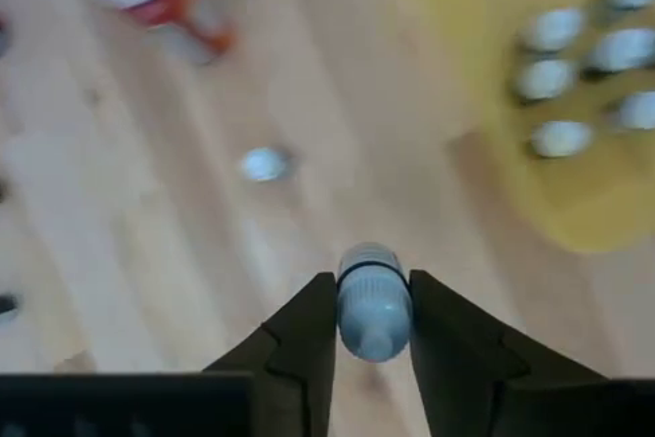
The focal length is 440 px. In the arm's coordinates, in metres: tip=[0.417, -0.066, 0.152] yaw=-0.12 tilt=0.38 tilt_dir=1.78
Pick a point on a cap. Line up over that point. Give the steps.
Cap: at (372, 338)
Spot straight below the gripper: (376, 293)
Gap right in the image ≈ 0.000 m
Gap up in the image ≈ -0.006 m
Image right, in the arm's axes = (cos(yaw), sin(yaw)) = (cos(-0.12), sin(-0.12)) = (0.993, -0.120)
Image up, in the arm's axes = (-sin(yaw), cos(yaw)) = (0.120, 0.993)
Move = gap right * image right + gap up * image up = 0.000 * (0.993, -0.120) + (-0.006) * (0.120, 0.993) = (-0.001, -0.006) m
New position = tip + move = (0.417, -0.066) + (-0.001, -0.006) = (0.416, -0.072) m
Length of the move = sqrt((-0.001)^2 + (-0.006)^2) = 0.006 m
Already lined up (within 0.02 m)? 0.006 < 0.02, so yes
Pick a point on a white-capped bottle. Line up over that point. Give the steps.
White-capped bottle: at (262, 164)
Spot straight below the gripper: (376, 293)
Gap right in the image ≈ -0.064 m
Gap up in the image ≈ 0.049 m
Image right, in the arm's axes = (cos(yaw), sin(yaw)) = (cos(-0.12), sin(-0.12)) = (0.993, -0.120)
Image up, in the arm's axes = (-sin(yaw), cos(yaw)) = (0.120, 0.993)
Move = gap right * image right + gap up * image up = -0.064 * (0.993, -0.120) + 0.049 * (0.120, 0.993) = (-0.058, 0.056) m
New position = tip + move = (0.417, -0.066) + (-0.058, 0.056) = (0.359, -0.010) m
Length of the move = sqrt((-0.058)^2 + 0.056^2) = 0.081 m
Already lined up (within 0.02 m)? 0.081 >= 0.02, so no
